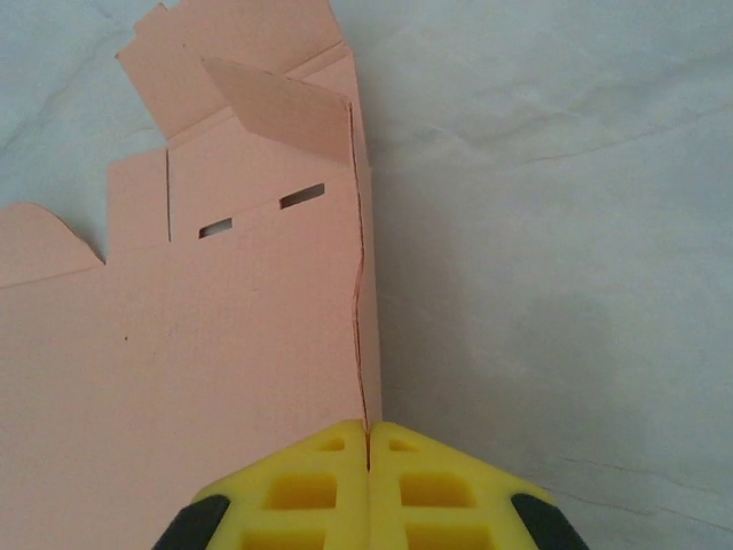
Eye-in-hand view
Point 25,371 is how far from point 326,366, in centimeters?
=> It comes to 16.3 cm.
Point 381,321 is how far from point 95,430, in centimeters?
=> It comes to 13.0 cm.
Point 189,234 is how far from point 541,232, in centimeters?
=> It comes to 13.2 cm.
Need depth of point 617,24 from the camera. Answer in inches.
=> I'd estimate 5.4 in.
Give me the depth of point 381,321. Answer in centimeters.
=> Somewhere near 15.4 cm.
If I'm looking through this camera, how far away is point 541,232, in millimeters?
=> I'd say 138 mm.
